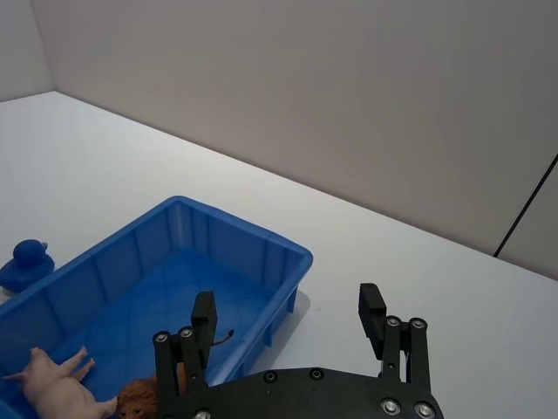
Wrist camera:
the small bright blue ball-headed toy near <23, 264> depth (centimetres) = 34.4
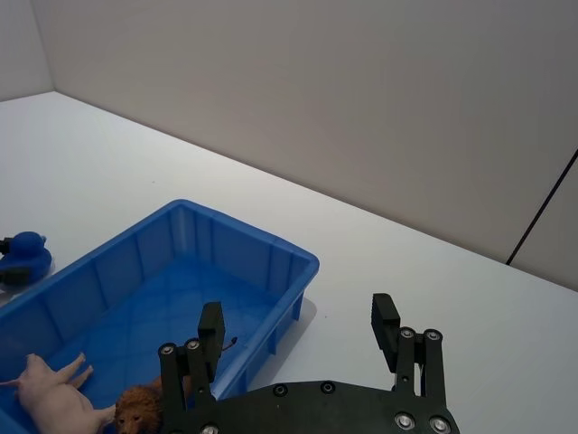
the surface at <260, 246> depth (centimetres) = 35.9
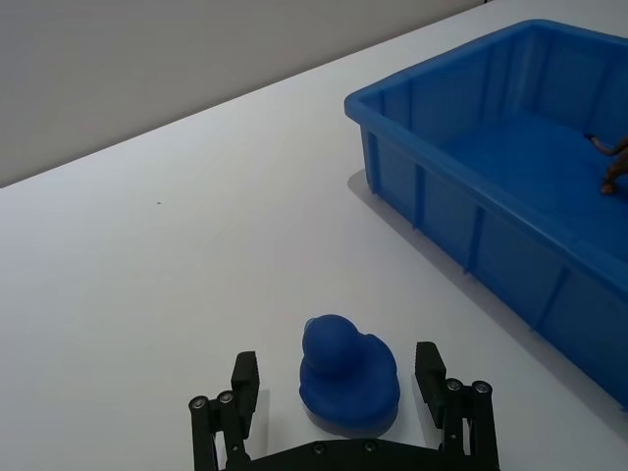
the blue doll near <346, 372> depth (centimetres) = 15.5
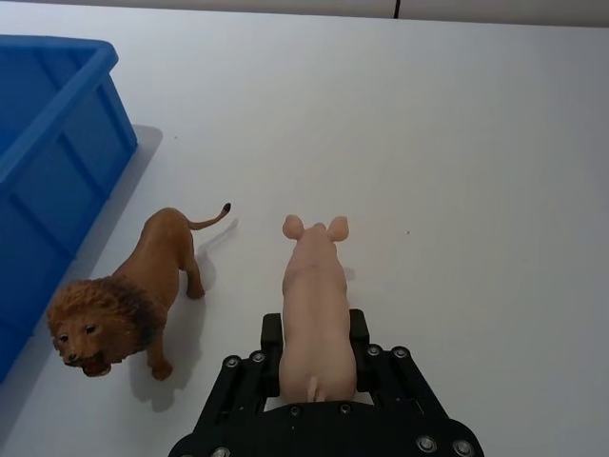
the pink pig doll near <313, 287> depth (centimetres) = 15.7
